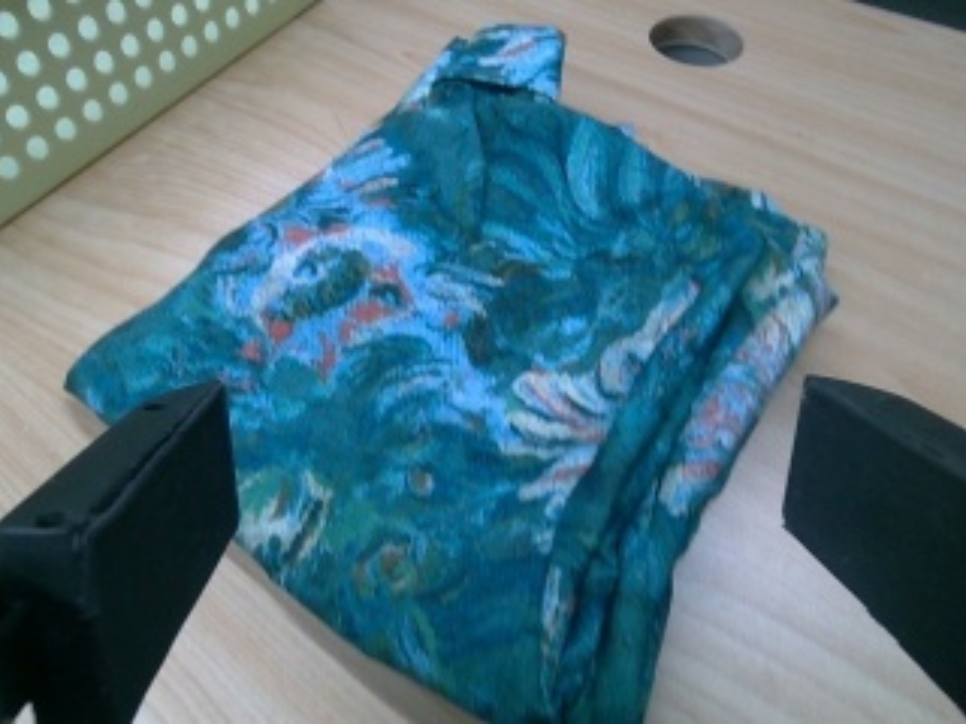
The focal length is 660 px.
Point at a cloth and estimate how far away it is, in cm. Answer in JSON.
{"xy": [496, 327], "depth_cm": 23.2}
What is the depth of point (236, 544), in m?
0.198
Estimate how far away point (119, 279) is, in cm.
26.8
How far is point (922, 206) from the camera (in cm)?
28.3
